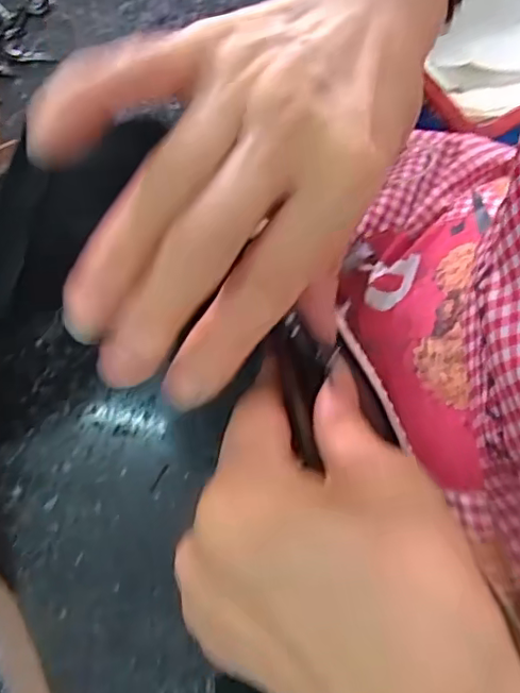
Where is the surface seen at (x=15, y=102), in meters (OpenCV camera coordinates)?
(-0.152, -0.152, 0.342)

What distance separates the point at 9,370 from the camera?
305 millimetres

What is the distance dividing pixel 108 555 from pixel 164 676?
0.056 metres

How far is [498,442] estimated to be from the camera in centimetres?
27.8

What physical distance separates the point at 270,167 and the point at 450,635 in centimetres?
11.9

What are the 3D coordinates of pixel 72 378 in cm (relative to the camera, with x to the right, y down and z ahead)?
(-9.9, 1.5, 31.0)

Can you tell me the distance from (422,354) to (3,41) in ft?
1.063

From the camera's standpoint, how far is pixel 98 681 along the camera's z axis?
277mm

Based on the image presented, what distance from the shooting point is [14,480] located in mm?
295

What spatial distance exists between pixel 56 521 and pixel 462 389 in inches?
8.76

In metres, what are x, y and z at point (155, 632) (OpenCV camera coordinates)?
(-0.049, 0.125, 0.284)

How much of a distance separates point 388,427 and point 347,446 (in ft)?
0.305

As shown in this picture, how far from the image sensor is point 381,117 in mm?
172

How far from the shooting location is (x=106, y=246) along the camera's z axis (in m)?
0.150

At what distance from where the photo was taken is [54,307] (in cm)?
30.7

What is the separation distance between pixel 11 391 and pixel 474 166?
0.351 m

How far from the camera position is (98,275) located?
152 millimetres

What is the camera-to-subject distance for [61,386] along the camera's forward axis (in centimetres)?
30.8
